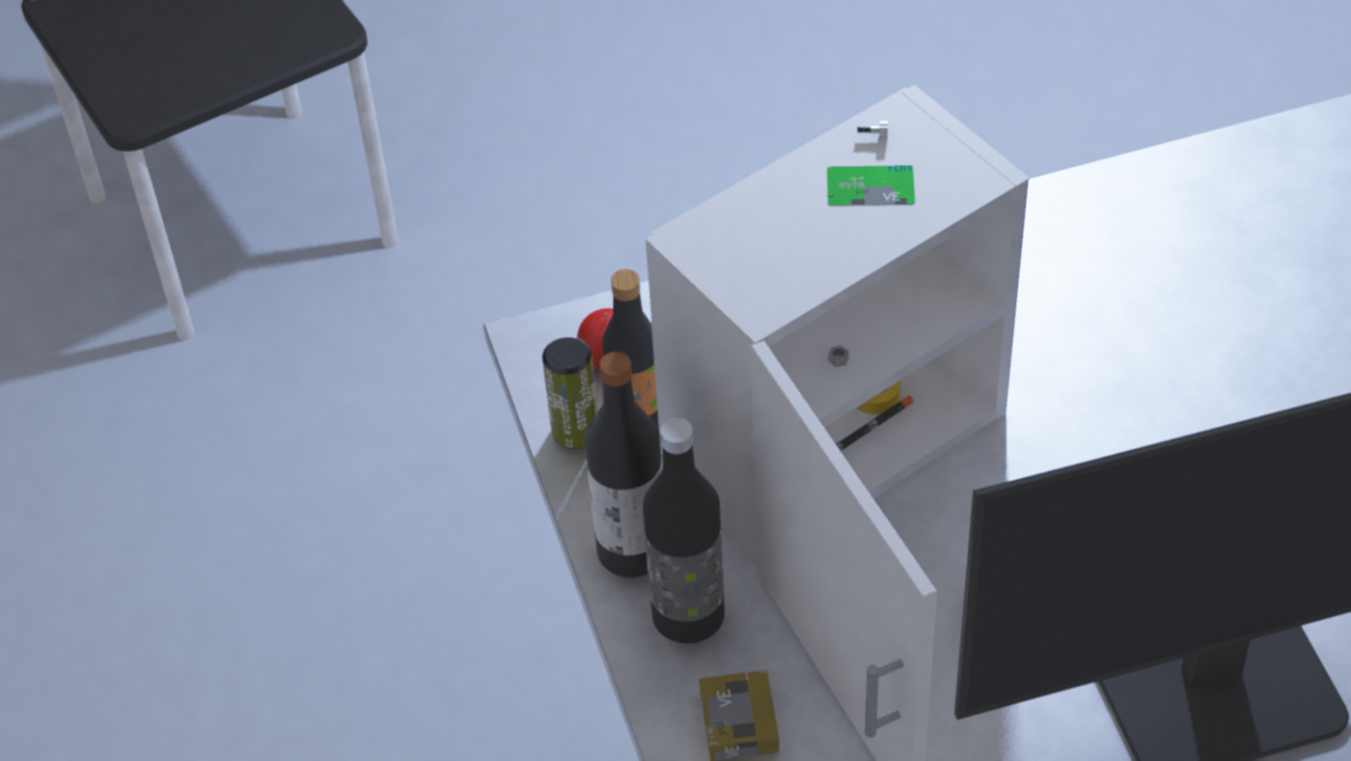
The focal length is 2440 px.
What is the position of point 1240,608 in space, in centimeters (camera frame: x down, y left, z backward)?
(21.8, -54.0, -233.3)

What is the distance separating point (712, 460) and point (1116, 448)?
0.459m

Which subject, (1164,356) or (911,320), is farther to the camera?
(1164,356)

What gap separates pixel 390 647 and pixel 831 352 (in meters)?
1.333

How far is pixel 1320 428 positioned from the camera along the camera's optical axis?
2.143 m

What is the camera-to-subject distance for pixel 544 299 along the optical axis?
4.056m

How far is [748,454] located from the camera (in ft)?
8.003

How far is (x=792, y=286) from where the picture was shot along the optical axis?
2.336 m

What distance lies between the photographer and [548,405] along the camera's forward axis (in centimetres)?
265.0

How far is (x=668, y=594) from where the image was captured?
245.4cm

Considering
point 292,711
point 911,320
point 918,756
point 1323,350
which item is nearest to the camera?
point 918,756

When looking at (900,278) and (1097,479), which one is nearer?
(1097,479)

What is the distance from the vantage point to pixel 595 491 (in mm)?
2480

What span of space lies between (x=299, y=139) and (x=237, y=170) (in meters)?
0.125

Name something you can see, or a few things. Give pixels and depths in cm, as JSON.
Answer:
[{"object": "monitor", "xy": [1171, 586], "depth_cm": 226.8}, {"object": "card", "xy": [870, 185], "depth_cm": 241.8}]

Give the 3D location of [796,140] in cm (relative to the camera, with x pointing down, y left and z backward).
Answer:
(-42.0, -21.2, -427.6)

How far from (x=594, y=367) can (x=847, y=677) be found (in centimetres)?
52.9

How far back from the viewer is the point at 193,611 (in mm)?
3674
